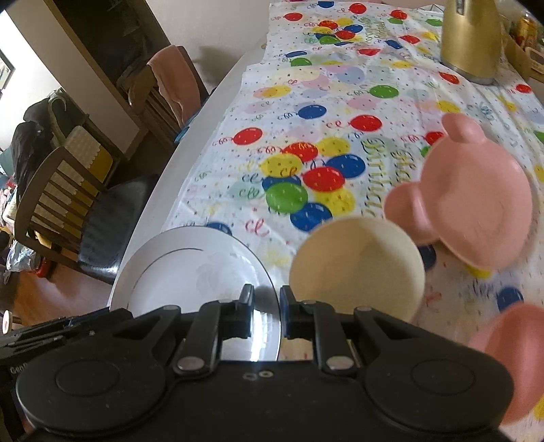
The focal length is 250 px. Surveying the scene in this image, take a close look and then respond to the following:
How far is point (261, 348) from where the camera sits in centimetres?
14.0

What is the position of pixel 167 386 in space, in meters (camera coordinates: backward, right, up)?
(-0.047, -0.023, -0.035)

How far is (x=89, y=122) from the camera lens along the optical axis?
1350 millimetres

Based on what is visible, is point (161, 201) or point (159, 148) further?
point (159, 148)

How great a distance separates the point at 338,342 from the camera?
0.066m

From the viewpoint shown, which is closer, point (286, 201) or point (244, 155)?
point (286, 201)

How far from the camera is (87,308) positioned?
1244 millimetres

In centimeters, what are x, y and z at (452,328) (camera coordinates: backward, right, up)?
(-18.7, 18.3, -9.6)

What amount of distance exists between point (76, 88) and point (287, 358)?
204.5cm

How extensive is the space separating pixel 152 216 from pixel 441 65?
623 mm

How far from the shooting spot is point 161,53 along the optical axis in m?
0.747

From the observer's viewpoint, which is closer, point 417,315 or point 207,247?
point 207,247

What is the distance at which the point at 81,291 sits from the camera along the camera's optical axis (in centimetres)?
132.0

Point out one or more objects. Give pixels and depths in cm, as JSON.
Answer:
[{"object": "cream round bowl", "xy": [357, 269], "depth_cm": 22.9}, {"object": "pink bear-eared plate", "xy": [469, 194], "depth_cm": 23.8}]

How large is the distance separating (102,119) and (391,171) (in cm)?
202.4

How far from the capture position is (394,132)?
0.311 metres

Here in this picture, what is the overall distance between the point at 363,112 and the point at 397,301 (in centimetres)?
29.1

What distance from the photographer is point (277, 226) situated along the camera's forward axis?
0.977 feet
